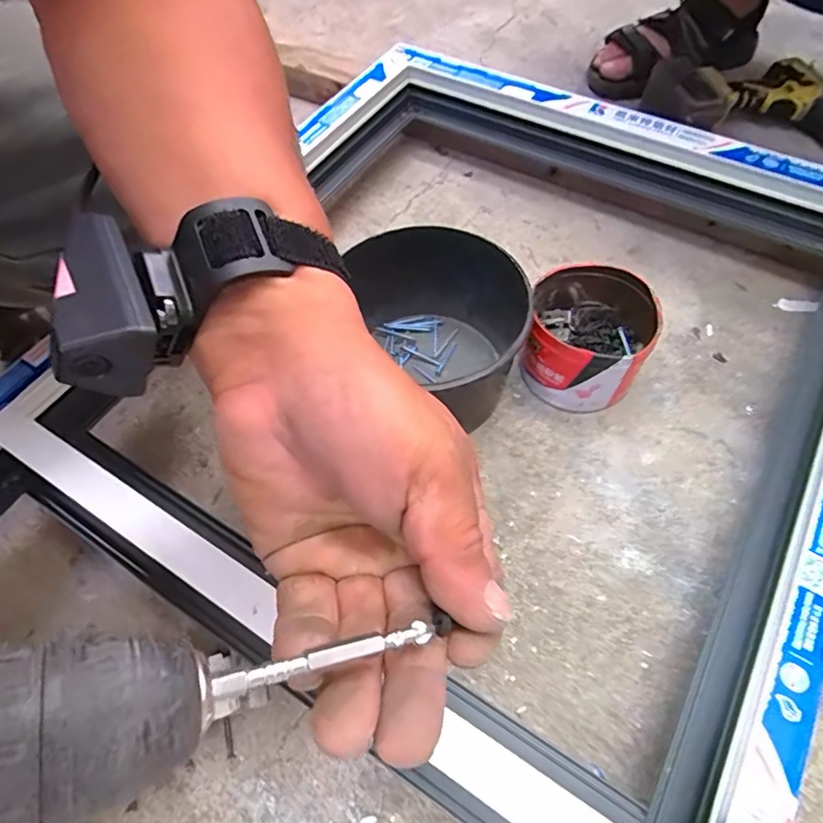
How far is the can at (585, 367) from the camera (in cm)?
51.3
